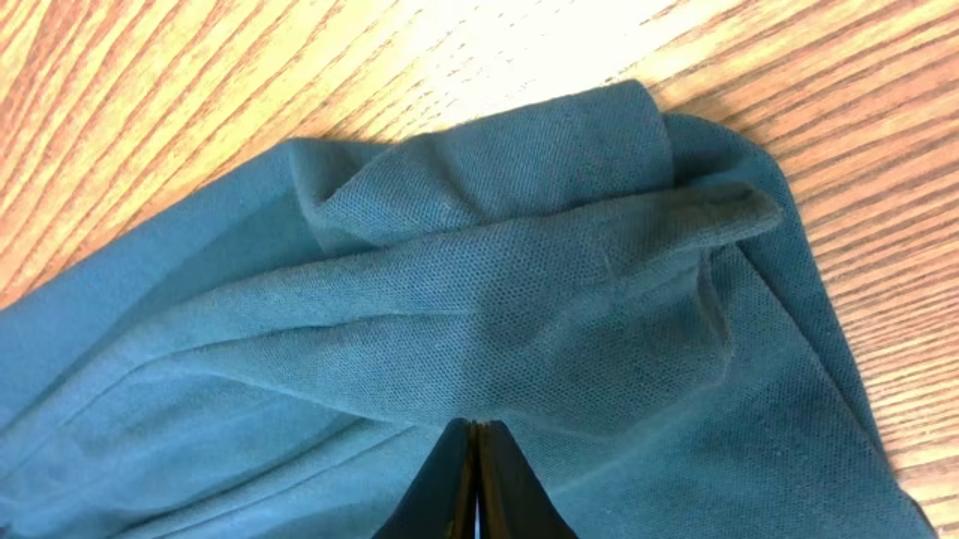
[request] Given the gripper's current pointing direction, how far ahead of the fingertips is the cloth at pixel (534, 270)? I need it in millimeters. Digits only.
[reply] 43
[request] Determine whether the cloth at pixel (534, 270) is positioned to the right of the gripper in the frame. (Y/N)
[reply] Y.
